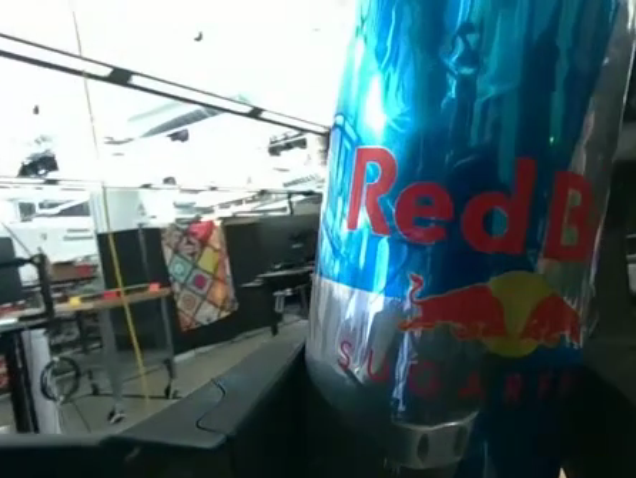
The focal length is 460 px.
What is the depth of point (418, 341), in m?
0.070
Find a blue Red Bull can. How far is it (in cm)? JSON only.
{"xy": [474, 133], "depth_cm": 6.6}
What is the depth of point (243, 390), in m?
0.071
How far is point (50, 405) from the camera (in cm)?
276.2
